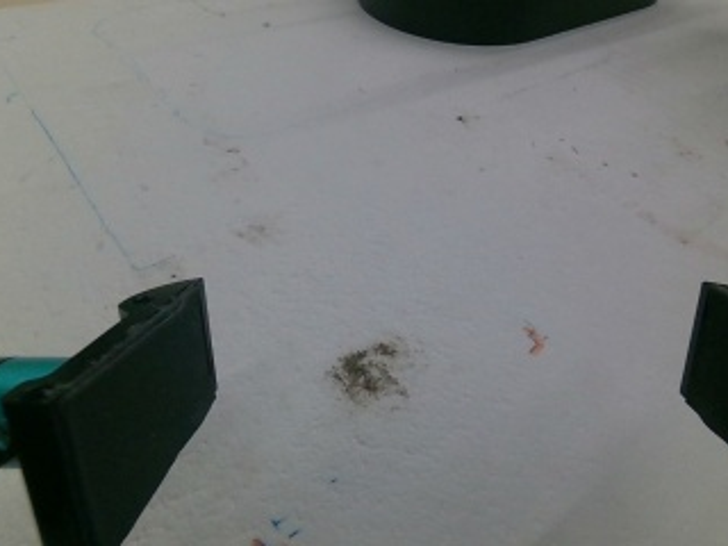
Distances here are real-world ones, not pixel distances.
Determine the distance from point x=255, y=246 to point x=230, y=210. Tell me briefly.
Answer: roughly 0.9 inches
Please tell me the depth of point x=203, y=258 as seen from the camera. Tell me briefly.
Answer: The depth is 7.1 inches.
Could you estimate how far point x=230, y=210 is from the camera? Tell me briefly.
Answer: Close to 7.8 inches.
